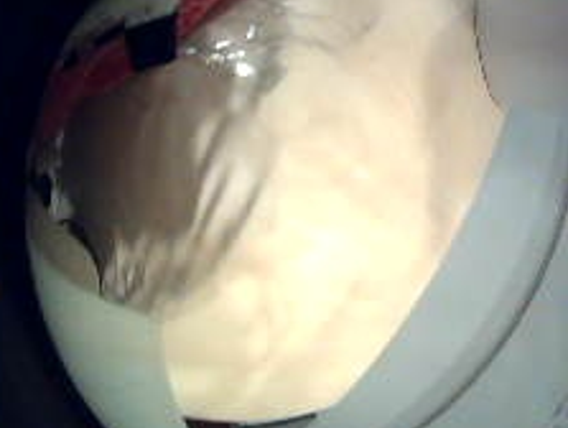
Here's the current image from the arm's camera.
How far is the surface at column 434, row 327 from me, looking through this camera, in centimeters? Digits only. 44.8
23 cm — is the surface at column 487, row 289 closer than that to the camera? no
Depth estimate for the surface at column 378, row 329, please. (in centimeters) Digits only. 19.1
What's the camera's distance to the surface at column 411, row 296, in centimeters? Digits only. 18.9
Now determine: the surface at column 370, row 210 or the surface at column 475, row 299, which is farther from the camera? surface at column 475, row 299
